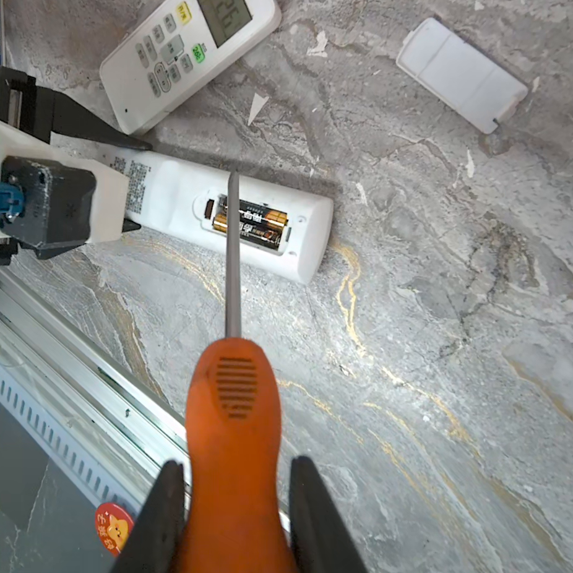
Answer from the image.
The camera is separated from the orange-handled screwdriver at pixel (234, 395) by 9 cm.
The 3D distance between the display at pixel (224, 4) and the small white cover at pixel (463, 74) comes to 14 cm.
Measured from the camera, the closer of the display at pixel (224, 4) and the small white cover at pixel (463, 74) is the small white cover.
